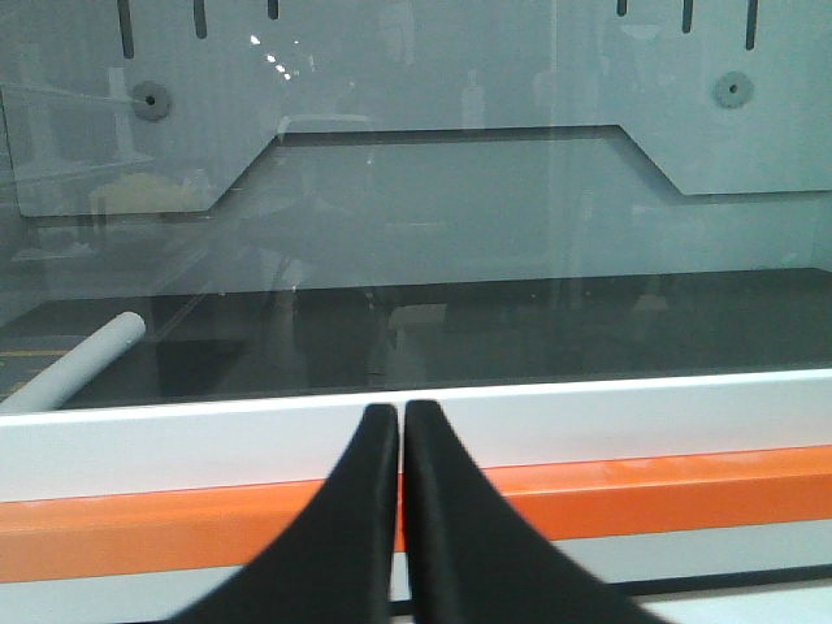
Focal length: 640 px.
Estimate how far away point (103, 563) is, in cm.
25.2
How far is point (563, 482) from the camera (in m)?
0.272
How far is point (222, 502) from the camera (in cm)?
26.1
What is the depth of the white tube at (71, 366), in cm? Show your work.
True span ≈ 3.2 cm
Endpoints: (63, 356), (85, 384)
Span in pixels = √((85 − 63)² + (384 − 356)²) = 36 px
Depth = focal length × true span / span in pixels = 640 × 3.2 / 36 = 56.9 cm
